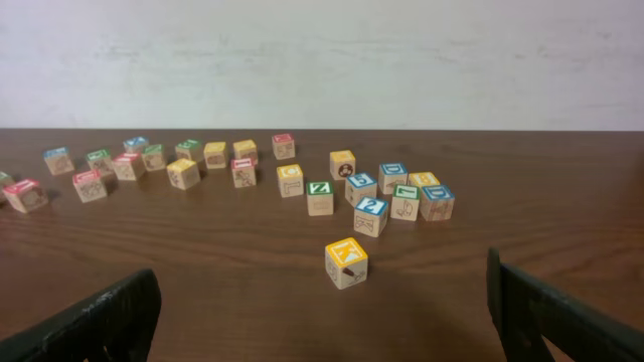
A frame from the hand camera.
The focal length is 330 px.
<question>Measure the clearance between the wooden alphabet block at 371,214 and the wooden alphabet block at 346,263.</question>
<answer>48 millimeters</answer>
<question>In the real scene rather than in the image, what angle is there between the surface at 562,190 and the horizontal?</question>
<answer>0 degrees</answer>
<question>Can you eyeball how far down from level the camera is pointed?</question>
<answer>32 degrees</answer>
